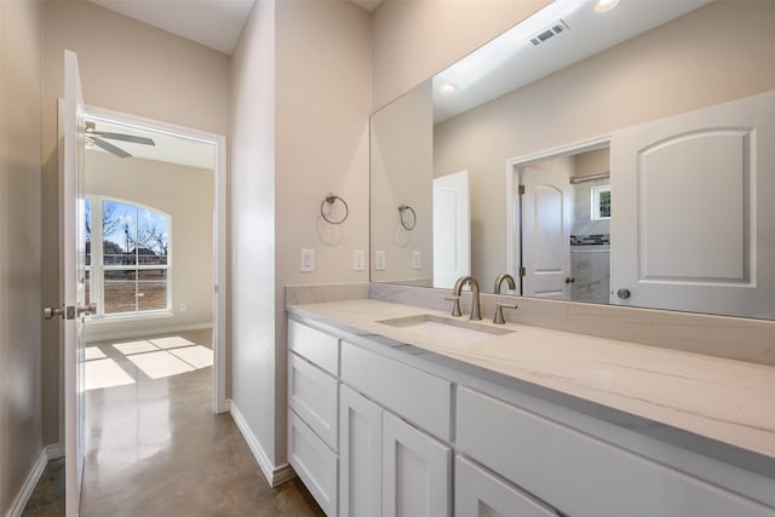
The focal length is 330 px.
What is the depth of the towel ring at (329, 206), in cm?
188.7
